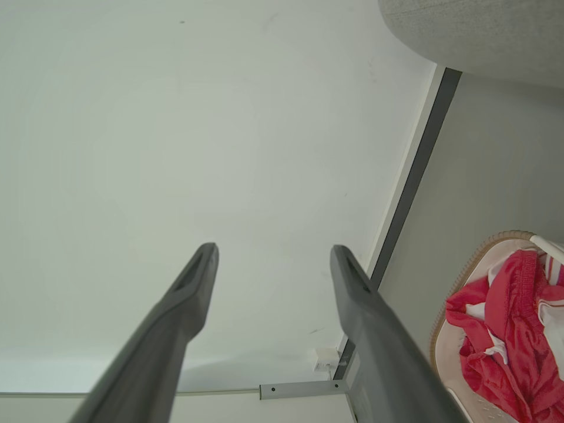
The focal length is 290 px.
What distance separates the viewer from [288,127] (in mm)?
665

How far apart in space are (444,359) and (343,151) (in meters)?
0.48

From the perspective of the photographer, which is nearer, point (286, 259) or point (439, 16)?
point (439, 16)

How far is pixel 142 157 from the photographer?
2.151ft

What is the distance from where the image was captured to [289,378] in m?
1.16

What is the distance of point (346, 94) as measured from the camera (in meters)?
0.65

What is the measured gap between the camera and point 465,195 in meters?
0.62

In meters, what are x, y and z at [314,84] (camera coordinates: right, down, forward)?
(0.068, -0.267, 0.628)

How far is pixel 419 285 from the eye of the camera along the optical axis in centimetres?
75.0

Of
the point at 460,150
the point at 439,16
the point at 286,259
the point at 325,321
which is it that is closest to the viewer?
the point at 439,16

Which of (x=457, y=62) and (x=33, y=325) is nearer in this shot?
(x=457, y=62)

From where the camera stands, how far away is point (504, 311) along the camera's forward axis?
35.8 cm

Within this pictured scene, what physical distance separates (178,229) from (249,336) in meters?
0.50

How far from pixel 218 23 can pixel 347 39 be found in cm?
25.3

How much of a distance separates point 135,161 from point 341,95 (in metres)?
0.48

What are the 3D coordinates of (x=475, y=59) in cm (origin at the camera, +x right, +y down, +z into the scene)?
(18.9, -14.9, 28.6)

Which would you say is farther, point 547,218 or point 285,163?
point 285,163

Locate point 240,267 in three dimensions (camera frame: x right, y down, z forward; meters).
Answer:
(-0.124, 0.165, 0.840)

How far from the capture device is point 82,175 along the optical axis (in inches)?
25.78

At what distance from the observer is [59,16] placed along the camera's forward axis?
20.22 inches

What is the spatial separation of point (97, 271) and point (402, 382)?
920mm

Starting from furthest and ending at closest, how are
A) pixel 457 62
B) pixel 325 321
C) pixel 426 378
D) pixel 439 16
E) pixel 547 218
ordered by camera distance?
pixel 325 321 → pixel 547 218 → pixel 457 62 → pixel 439 16 → pixel 426 378

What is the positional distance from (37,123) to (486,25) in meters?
0.76
